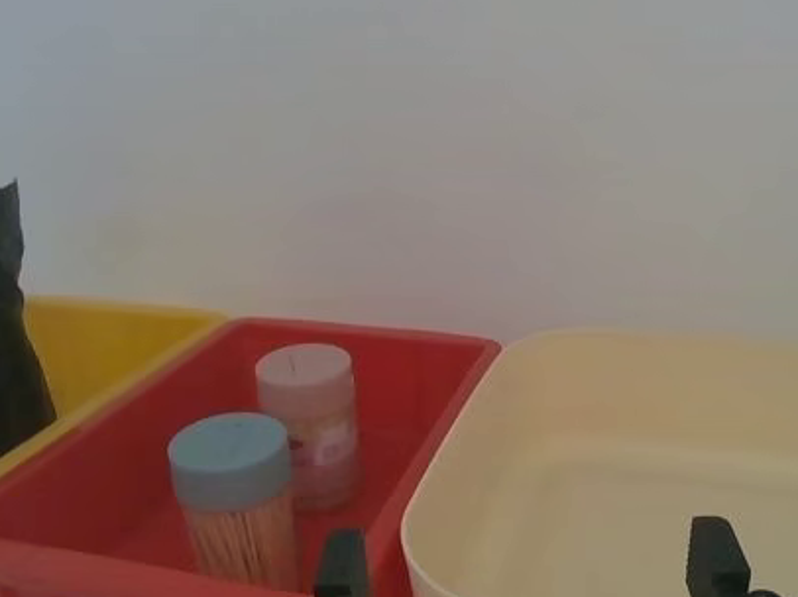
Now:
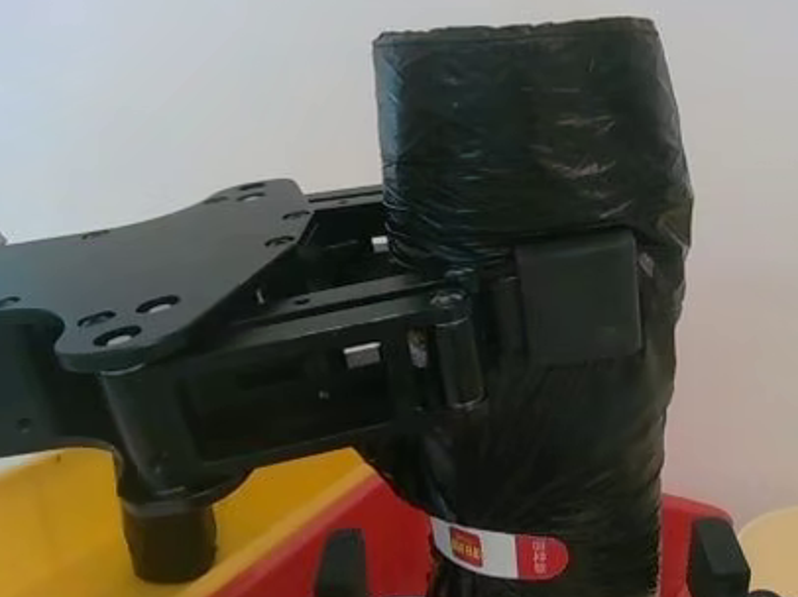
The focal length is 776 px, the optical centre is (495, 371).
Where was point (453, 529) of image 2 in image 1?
moved
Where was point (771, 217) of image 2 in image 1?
[521, 86]
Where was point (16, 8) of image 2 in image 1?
out of view
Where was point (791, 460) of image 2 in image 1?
[559, 294]
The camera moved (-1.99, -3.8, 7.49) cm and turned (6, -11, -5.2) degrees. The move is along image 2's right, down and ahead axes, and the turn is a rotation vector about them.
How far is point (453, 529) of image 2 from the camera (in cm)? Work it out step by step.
Match in image 1: it moved, so can't triangulate
Estimated depth ≈ 14.4 cm
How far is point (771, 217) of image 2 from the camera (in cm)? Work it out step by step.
Match in image 1: (521, 86)
Lens distortion: small
Without the rotation = (521, 86) rotated by (-6, 11, 5.2) degrees = (692, 179)
Shift in x = 692 - 771 = -79 px
Pixels from centre = 692 - 495 = 197 px
Depth = (focal length · move right - pixels from centre · move ahead) / shift = (776 · (-1.99) - 197 · 7.49) / (-79) = (-1544.24 - 1475.53) / (-79) = -3019.77 / (-79) = 38.2 cm
